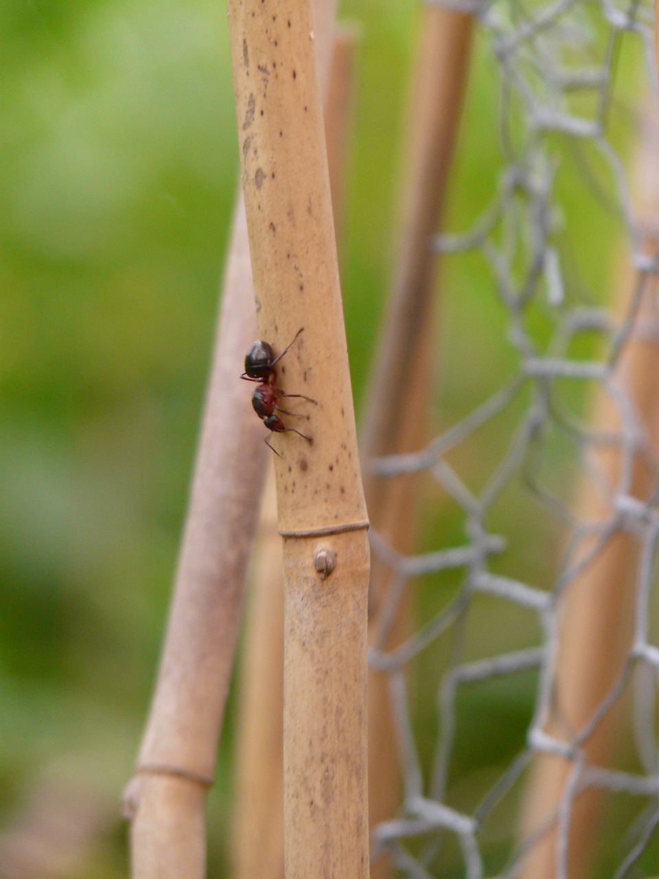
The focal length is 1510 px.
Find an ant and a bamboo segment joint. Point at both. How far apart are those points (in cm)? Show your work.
Ant: pixel (270, 388), depth ≈ 14.7 cm
Bamboo segment joint: pixel (327, 530), depth ≈ 14.4 cm
Gap in the image plane ≈ 1.5 cm
Depth gap = 14.7 - 14.4 = 0.3 cm
Distance = √(gap in the image plane² + depth gap²) = √(1.5² + 0.3²) = 1.5 cm
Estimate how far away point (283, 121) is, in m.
0.139
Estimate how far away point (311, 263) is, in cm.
14.0
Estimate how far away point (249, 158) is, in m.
0.140
